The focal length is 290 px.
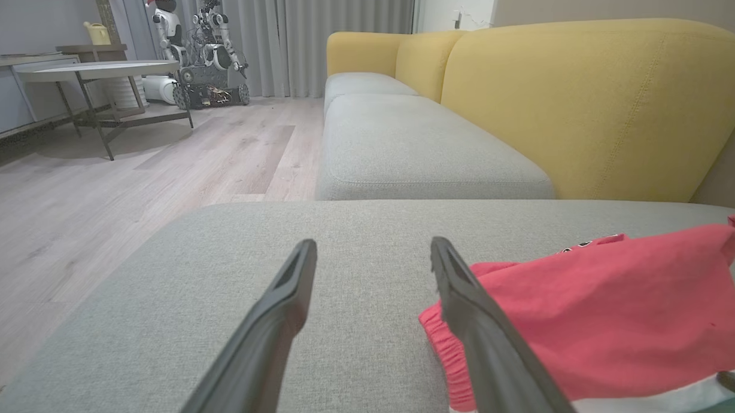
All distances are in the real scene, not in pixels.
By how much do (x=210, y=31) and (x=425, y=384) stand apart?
3545mm

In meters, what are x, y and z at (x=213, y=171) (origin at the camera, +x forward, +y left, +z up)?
(1.496, 0.779, 0.179)

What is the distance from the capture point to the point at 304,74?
11.443 feet

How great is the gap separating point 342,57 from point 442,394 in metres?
2.94

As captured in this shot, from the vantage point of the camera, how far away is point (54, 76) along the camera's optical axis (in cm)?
137.5

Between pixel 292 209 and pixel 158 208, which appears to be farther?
pixel 158 208

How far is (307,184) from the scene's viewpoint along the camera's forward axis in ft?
4.58

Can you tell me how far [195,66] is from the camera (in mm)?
2862

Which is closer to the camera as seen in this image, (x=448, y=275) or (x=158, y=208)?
(x=448, y=275)

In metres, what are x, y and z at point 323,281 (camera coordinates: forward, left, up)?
(0.293, 0.045, -0.076)

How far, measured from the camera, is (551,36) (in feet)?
2.65

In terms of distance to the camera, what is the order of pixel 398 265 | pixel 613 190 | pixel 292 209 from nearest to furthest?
pixel 398 265, pixel 292 209, pixel 613 190

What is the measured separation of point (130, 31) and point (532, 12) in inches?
149.21

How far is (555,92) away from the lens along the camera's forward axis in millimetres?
747

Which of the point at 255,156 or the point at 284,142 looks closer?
the point at 255,156

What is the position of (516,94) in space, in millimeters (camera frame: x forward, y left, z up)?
(914, -464, 350)

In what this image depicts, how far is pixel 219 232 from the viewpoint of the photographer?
383 mm

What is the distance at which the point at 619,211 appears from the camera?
1.463ft

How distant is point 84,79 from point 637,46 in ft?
7.06

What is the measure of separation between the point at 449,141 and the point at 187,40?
3369 mm

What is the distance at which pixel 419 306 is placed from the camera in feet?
0.87

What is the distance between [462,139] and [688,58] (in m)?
0.46

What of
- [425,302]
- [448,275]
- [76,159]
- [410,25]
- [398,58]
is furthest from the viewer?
[410,25]
